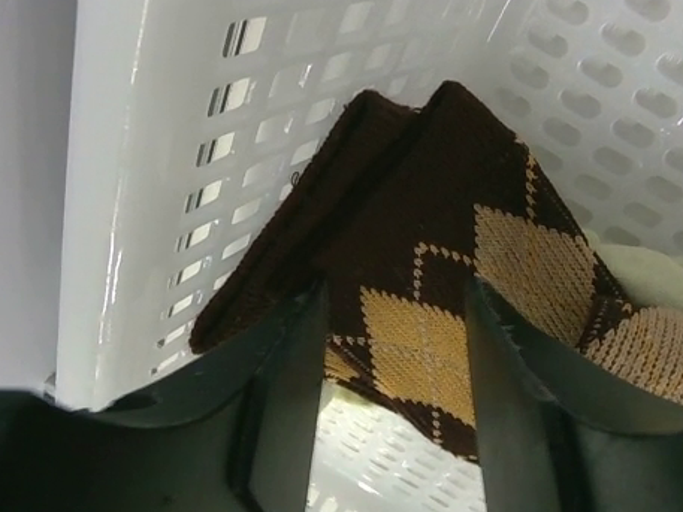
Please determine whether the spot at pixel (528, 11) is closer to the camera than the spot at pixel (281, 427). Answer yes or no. No
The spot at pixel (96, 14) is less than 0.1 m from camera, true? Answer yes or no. Yes
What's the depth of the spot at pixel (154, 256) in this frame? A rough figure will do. Around 0.11 m
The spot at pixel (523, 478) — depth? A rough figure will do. Around 0.07 m
